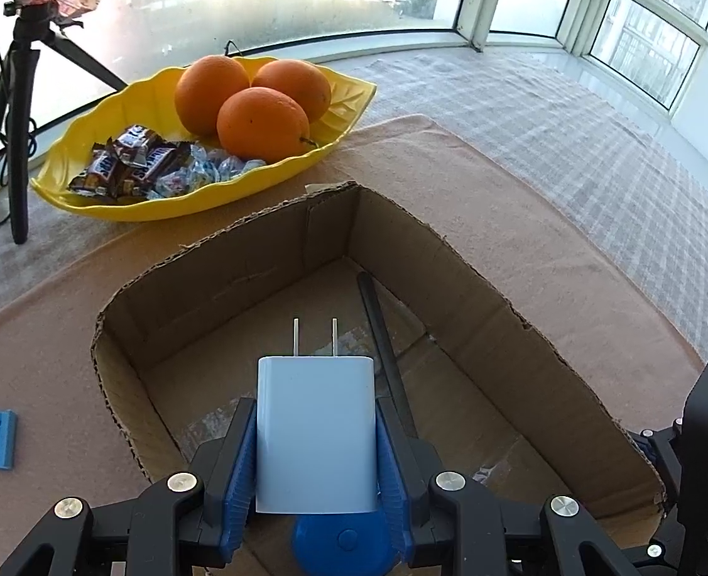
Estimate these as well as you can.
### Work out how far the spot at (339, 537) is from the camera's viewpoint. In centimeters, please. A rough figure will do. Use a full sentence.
The spot at (339, 537) is at a depth of 14 cm.

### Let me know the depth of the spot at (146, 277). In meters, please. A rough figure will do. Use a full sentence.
From where the picture was taken, the spot at (146, 277) is about 0.15 m away.

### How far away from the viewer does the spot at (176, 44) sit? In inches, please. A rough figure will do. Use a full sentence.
The spot at (176, 44) has a depth from the camera of 14 in.

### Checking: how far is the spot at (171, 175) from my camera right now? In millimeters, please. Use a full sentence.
In camera coordinates, the spot at (171, 175) has a depth of 253 mm.

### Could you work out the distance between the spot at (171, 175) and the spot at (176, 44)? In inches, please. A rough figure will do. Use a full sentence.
Measured in 3D, the distance from the spot at (171, 175) to the spot at (176, 44) is 9 in.

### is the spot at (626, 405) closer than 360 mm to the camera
yes

